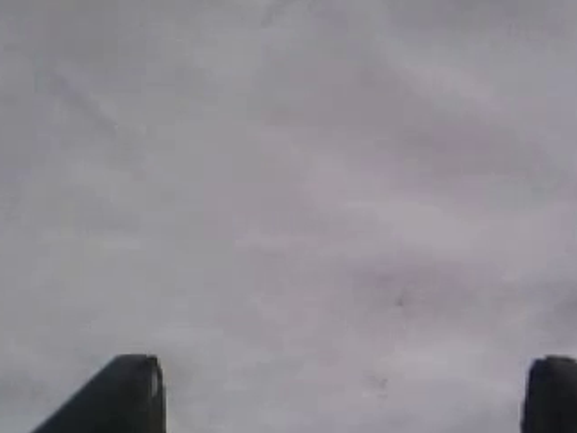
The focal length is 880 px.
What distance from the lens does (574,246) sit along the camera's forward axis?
0.512 ft

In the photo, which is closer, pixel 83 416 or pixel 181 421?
pixel 83 416

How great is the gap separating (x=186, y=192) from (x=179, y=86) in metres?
0.020

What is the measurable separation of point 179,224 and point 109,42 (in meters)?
0.035

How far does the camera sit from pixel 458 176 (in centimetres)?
15.5

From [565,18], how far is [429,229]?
0.144 feet

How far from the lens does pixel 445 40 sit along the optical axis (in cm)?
14.8

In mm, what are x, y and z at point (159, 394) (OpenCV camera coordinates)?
(-16, 23, 115)

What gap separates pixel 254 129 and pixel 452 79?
36 mm

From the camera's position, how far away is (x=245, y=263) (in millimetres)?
167

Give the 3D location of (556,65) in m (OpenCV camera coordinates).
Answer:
(0.046, -0.026, 0.146)

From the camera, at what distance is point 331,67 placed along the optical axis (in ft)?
0.500

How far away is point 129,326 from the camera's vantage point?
0.174 m

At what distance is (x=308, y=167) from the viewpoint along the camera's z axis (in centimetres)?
15.9

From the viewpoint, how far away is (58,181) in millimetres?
167

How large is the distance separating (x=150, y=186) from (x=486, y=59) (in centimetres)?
6.5

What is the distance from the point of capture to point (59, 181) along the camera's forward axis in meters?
0.167

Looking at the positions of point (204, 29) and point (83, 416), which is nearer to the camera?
point (83, 416)

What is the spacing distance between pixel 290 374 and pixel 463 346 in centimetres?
3.4

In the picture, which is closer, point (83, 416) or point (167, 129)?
point (83, 416)

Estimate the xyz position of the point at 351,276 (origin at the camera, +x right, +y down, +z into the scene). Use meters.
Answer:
(0.012, 0.011, 0.164)
